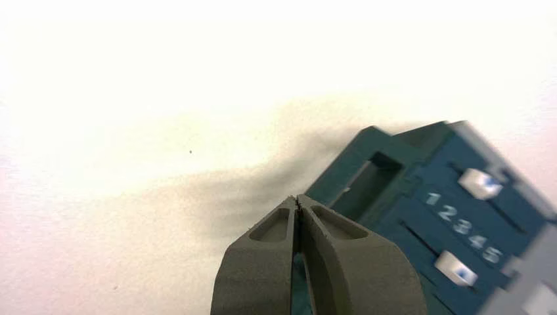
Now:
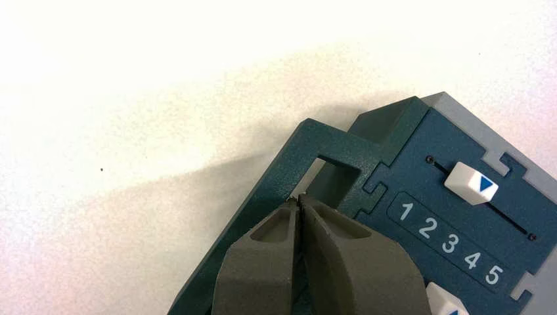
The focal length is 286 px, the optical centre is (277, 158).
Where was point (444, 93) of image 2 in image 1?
[462, 121]
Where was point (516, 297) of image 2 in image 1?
[506, 274]
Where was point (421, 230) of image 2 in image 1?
[442, 214]
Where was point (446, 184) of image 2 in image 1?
[461, 183]
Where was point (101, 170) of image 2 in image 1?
[190, 152]
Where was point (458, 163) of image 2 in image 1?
[469, 169]
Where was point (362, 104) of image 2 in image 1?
[395, 127]
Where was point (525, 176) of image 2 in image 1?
[515, 186]
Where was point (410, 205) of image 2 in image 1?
[436, 195]
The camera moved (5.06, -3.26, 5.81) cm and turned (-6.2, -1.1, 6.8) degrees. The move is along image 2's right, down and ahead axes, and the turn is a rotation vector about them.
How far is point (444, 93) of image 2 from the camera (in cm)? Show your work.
In image 1: (462, 121)
Lens distortion: small
Without the rotation = (462, 121) rotated by (6.2, 1.1, -6.8) degrees = (467, 65)
Shift in y = 65 - 93 = -28 px
Pixels from centre = 65 - 158 = -93 px
Depth = (focal length * move down - pixels from centre * move ahead) / shift = (286 * (-3.26) - (-93) * 5.81) / (-28) = (-932.36 - (-540.33)) / (-28) = -392.03 / (-28) = 14.0 cm
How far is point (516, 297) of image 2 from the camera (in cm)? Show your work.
In image 1: (506, 274)
Lens distortion: small
Without the rotation = (506, 274) rotated by (6.2, 1.1, -6.8) degrees = (518, 214)
Shift in y = 214 - 297 = -83 px
Pixels from centre = 214 - 158 = 56 px
Depth = (focal length * move down - pixels from centre * move ahead) / shift = (286 * (-3.26) - 56 * 5.81) / (-83) = (-932.36 - 325.36) / (-83) = -1257.72 / (-83) = 15.2 cm
